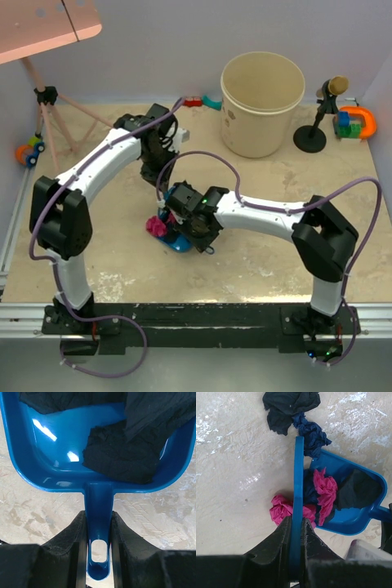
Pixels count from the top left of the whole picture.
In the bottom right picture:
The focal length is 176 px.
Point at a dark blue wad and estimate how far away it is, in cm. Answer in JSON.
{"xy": [313, 432], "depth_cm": 21.0}
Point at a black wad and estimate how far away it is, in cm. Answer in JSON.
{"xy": [288, 408], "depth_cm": 19.1}
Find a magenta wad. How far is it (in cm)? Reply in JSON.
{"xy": [278, 508], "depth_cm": 25.1}
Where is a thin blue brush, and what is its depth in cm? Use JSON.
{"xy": [298, 473], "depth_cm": 14.9}
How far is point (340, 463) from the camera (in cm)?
24.8
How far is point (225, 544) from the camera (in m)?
0.30
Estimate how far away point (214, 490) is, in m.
0.24
